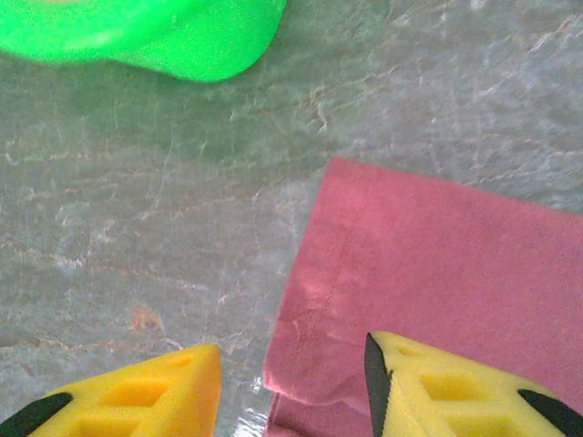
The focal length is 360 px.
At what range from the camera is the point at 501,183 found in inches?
5.99

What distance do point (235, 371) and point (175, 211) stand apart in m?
0.09

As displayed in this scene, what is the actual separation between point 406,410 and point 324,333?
10.4cm

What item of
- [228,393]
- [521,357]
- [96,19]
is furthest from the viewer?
[228,393]

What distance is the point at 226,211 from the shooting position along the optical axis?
18.1 centimetres

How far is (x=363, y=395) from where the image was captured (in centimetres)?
15.6

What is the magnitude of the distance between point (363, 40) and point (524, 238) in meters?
0.12

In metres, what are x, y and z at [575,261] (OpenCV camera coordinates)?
(0.116, 0.017, 0.143)

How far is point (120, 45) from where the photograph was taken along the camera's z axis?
0.310 feet

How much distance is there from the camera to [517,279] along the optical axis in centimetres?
14.7

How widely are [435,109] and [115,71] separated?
17.7cm

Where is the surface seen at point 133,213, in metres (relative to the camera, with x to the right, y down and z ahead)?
(-0.084, -0.003, 0.195)

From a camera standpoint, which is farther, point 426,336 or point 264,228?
point 264,228

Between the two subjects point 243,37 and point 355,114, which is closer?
point 243,37

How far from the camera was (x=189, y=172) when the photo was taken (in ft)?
0.62

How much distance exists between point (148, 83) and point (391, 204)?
148 mm

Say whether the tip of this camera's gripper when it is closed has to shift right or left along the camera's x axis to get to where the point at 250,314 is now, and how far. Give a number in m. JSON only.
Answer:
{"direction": "left", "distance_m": 0.019}

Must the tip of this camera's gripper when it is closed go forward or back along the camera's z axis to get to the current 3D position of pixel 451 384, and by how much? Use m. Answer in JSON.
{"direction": "back", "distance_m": 0.022}

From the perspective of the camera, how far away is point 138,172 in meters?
0.20

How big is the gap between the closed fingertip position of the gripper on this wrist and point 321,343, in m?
0.07

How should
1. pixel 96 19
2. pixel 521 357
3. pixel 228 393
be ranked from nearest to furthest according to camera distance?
pixel 96 19
pixel 521 357
pixel 228 393

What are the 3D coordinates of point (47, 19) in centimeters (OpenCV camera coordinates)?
(-6.7, -5.6, 10.0)

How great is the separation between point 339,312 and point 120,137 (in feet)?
0.50

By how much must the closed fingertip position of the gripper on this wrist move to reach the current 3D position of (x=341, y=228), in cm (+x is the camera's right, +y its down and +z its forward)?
(2.3, -3.1, 7.0)

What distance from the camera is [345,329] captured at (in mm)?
161

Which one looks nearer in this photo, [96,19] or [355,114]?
[96,19]

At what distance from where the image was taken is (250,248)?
0.579 ft
